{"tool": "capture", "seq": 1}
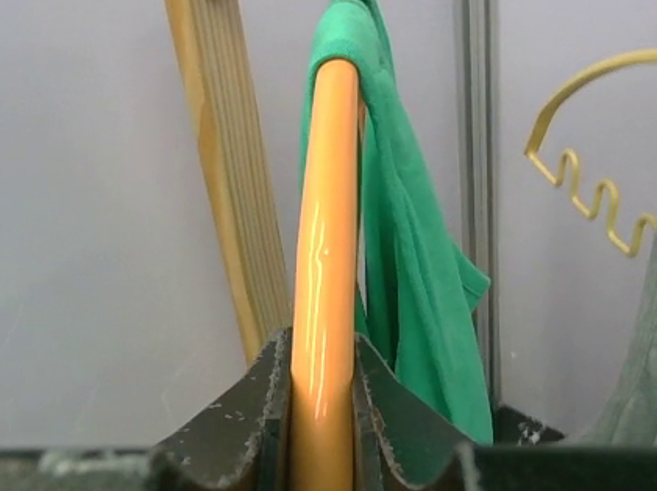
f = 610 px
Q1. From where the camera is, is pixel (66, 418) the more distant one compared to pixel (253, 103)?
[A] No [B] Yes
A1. B

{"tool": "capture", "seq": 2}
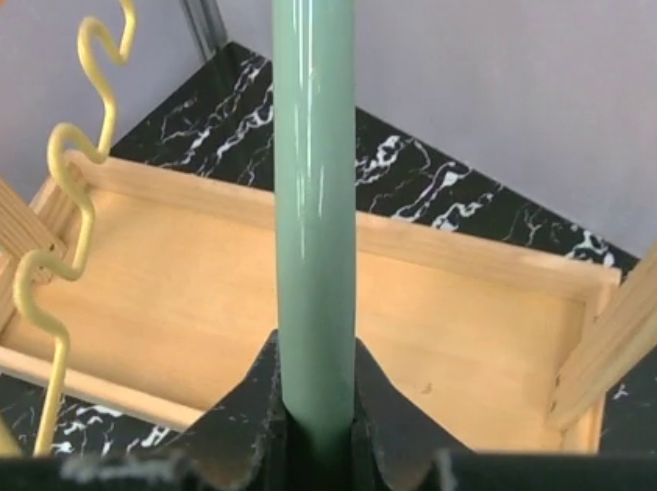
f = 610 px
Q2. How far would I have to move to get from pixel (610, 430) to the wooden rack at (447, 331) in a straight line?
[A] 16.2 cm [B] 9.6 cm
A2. A

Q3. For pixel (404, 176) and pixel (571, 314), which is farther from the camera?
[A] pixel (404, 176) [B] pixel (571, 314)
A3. A

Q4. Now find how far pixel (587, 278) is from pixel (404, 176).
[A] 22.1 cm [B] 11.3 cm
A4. A

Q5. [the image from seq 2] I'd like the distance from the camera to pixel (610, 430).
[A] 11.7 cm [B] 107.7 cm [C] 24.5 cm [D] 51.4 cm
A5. D

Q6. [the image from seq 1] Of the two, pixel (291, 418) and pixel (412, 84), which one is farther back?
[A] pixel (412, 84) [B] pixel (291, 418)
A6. A

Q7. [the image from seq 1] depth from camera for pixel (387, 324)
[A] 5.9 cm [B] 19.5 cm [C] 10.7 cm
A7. B

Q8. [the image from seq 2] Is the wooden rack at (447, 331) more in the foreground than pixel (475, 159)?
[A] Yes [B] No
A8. A

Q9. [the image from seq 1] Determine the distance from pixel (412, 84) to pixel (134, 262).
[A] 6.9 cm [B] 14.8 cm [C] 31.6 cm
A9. C

